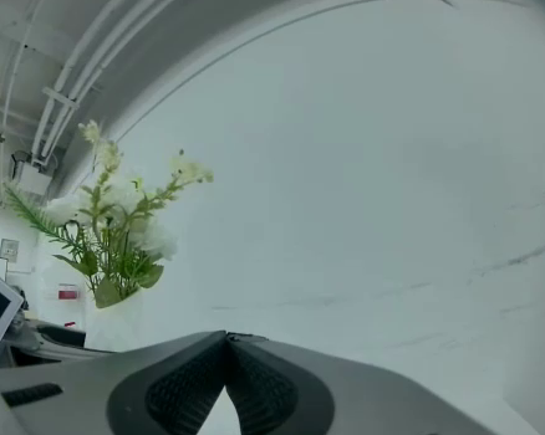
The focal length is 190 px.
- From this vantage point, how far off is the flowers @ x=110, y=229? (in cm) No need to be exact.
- About 14 cm.
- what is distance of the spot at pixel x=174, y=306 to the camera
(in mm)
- The spot at pixel x=174, y=306 sits about 559 mm away.
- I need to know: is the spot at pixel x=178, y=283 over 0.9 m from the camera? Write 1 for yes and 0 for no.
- 0
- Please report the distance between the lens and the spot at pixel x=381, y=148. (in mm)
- Roughly 507 mm.
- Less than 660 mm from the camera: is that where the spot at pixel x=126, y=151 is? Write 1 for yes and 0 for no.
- 0
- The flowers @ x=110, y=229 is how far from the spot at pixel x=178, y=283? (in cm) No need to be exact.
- roughly 53 cm
